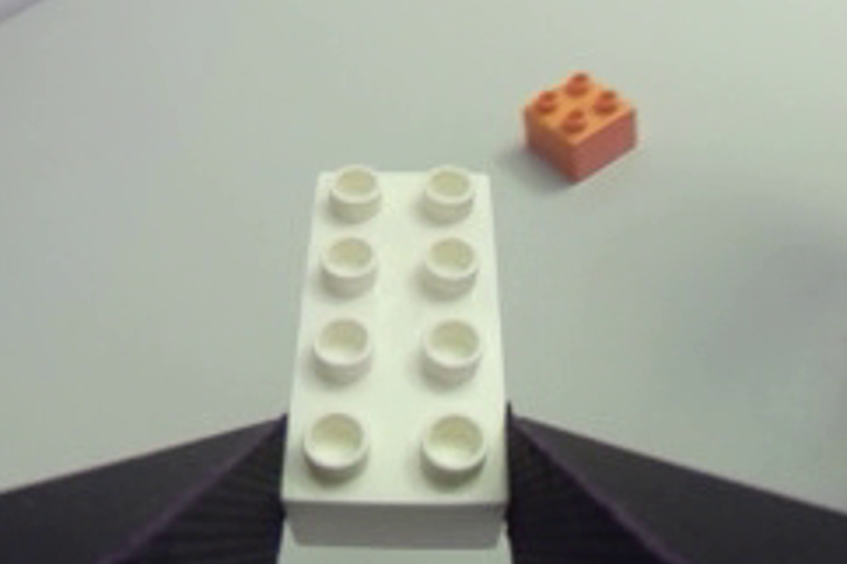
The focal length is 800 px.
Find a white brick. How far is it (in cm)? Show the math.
Position in the image: (400, 341)
Opposite edges: (298, 334), (501, 338)
Size in the image = √((501 - 298)² + (338 - 334)²) = 203 px
True size ≈ 3.1 cm
Depth = focal length × true size / size in the image = 800 × 3.1 / 203 = 12.2 cm
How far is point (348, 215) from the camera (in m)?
0.138
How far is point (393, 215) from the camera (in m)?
0.140
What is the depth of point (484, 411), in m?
0.111
